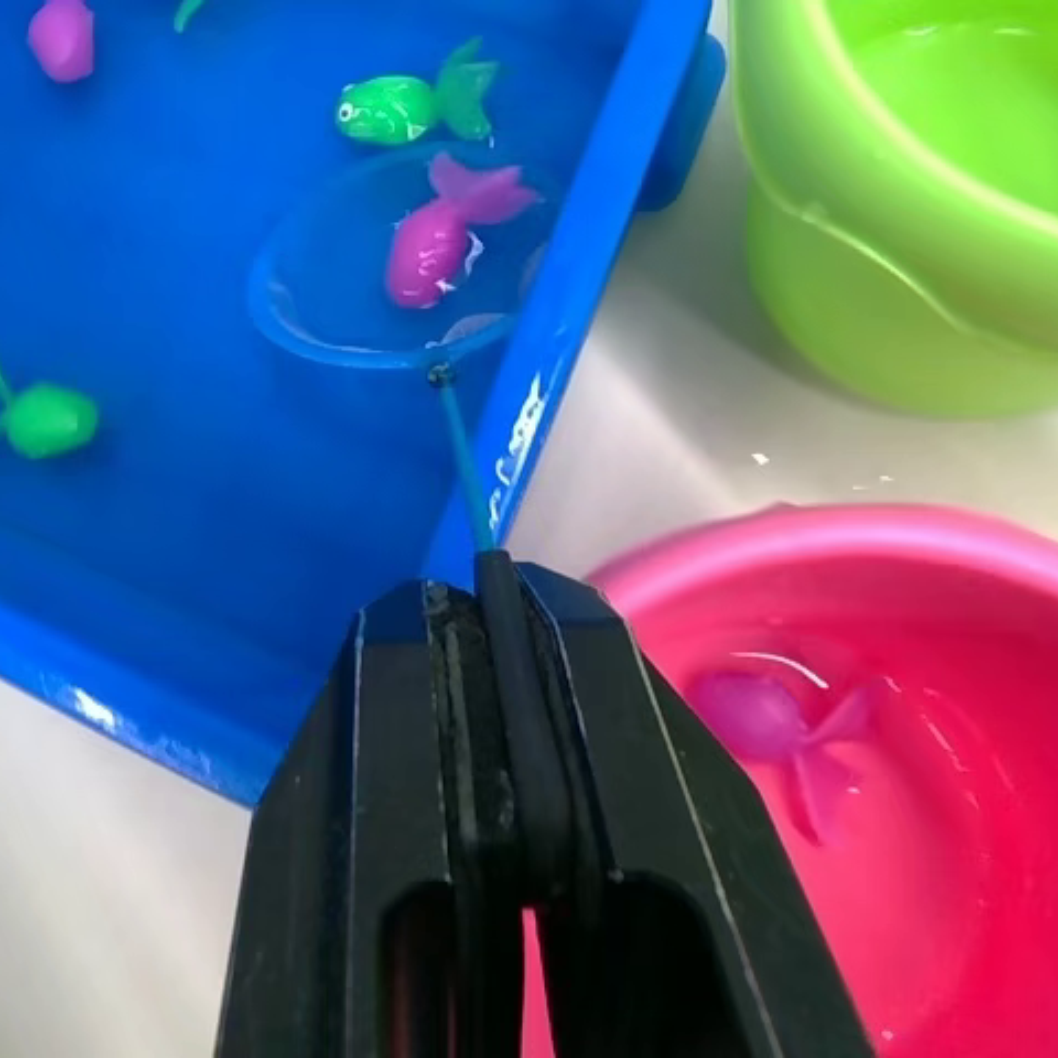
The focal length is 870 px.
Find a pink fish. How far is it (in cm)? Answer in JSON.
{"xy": [433, 247], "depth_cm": 19.2}
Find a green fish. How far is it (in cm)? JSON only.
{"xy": [389, 111], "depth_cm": 20.0}
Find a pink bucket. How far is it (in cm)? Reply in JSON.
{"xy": [970, 891], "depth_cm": 16.6}
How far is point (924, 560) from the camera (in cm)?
12.2
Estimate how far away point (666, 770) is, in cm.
6.1
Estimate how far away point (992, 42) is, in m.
0.195
